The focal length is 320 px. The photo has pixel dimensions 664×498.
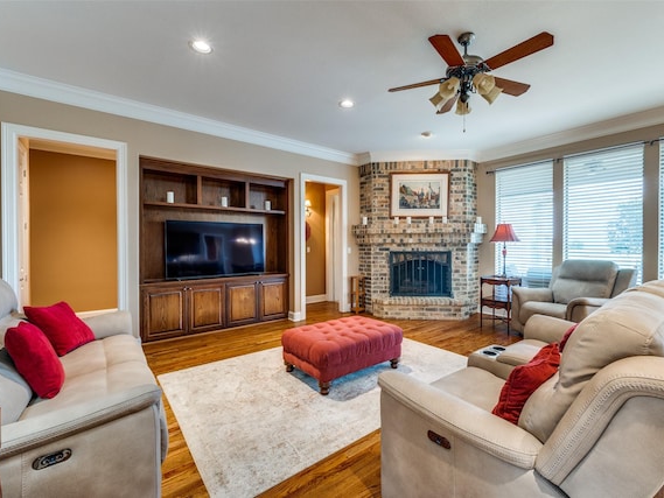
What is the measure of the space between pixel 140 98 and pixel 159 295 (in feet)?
7.39

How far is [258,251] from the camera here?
5.02 metres

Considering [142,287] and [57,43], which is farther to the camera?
[142,287]

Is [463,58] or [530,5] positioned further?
[463,58]

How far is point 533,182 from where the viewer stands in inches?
185

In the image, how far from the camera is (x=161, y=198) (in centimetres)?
436

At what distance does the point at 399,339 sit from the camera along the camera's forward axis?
302 centimetres

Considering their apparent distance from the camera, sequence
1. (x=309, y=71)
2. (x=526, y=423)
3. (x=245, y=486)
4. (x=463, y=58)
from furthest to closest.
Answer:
(x=309, y=71) → (x=463, y=58) → (x=245, y=486) → (x=526, y=423)

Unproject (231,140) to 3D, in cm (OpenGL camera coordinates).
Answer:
(-137, 150, -443)

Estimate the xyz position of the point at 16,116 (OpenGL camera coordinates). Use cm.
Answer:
(-297, 126, -313)

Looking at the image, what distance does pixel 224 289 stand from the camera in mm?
4465

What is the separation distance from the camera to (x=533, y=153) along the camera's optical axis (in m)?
4.70

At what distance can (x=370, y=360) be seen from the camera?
2.82m

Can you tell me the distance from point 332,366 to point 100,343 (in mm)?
1767

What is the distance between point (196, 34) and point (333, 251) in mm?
4851

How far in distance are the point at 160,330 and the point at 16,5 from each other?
3.18 meters

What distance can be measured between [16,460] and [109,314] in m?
1.92

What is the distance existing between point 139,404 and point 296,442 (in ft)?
3.50

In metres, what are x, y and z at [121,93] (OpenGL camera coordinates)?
(-2.19, 1.63, -3.43)

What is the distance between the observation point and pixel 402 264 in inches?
217

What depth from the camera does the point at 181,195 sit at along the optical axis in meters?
4.50

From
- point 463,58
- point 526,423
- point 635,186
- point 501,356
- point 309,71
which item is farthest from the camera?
point 635,186
